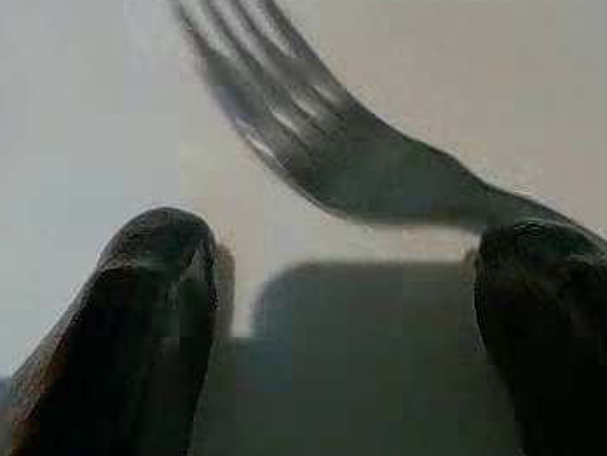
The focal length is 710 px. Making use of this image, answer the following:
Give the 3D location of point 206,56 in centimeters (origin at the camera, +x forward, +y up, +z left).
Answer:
(16.1, 4.0, 2.3)

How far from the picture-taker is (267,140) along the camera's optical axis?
0.140m

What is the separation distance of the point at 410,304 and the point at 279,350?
22 millimetres

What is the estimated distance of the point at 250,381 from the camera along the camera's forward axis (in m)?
0.103

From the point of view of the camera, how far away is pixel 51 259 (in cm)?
11.8

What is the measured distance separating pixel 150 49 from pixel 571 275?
0.115m

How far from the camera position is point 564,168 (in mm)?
135

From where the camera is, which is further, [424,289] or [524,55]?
[524,55]

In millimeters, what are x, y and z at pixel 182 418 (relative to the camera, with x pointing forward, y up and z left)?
(88, -23, 15)

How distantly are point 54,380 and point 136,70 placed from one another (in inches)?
4.10

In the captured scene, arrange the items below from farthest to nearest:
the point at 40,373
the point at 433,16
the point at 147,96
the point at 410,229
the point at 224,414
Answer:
1. the point at 433,16
2. the point at 147,96
3. the point at 410,229
4. the point at 224,414
5. the point at 40,373

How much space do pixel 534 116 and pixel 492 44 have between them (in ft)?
0.094

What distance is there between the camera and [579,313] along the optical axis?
0.246 ft

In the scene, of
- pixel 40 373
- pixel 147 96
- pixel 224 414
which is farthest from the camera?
pixel 147 96

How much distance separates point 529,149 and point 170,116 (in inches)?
2.87

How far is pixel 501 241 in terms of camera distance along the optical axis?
4.10 inches

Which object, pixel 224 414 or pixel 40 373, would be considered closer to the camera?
pixel 40 373

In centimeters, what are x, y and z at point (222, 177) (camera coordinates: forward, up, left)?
(13.2, 1.0, 1.5)

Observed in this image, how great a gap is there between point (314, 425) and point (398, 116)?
7.1cm

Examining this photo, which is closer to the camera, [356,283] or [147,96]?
[356,283]

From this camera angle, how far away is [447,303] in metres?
0.113

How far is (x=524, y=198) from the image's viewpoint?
0.128 m

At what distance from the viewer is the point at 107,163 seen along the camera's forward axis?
0.135m
